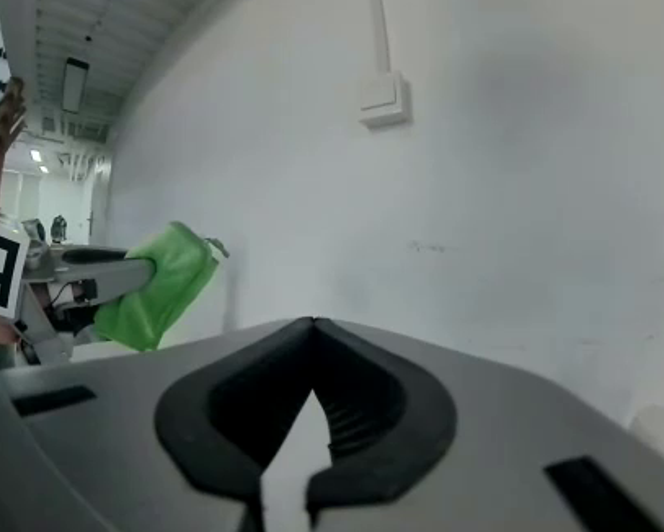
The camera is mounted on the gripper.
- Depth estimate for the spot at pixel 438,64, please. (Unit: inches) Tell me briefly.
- From where the picture was taken, the spot at pixel 438,64 is about 13.1 inches away.
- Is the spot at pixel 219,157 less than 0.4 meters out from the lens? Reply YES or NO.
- NO
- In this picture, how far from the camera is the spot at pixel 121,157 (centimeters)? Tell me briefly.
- The spot at pixel 121,157 is at a depth of 167.0 centimeters.
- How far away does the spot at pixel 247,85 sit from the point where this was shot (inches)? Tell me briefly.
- From the lens, the spot at pixel 247,85 is about 24.3 inches away.
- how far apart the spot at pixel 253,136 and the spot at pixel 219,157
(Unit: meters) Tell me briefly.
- From the spot at pixel 253,136 to the spot at pixel 219,157 it is 0.185 meters.
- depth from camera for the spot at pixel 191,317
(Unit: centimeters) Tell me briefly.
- From the lens, the spot at pixel 191,317 is about 87.0 centimeters away.
